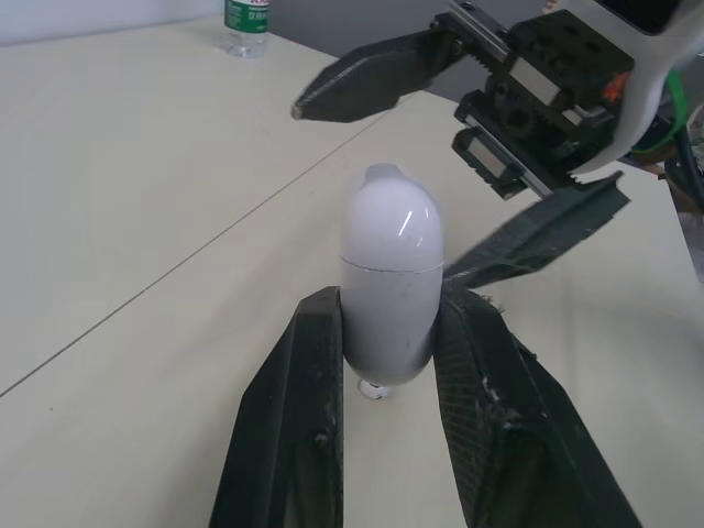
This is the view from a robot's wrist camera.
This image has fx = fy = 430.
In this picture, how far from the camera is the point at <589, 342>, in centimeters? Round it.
I'd say 32 cm.

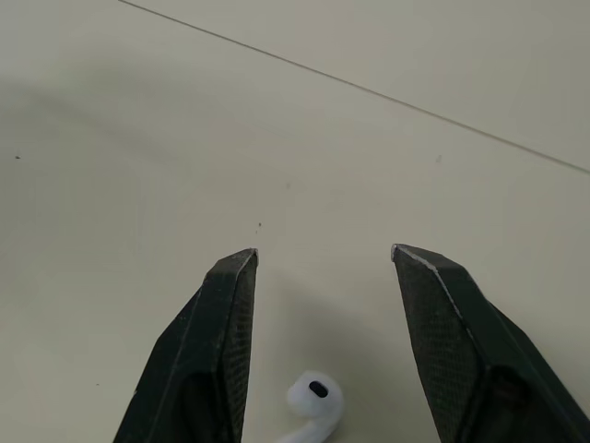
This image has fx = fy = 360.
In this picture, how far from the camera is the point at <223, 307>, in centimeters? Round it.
I'd say 7 cm.

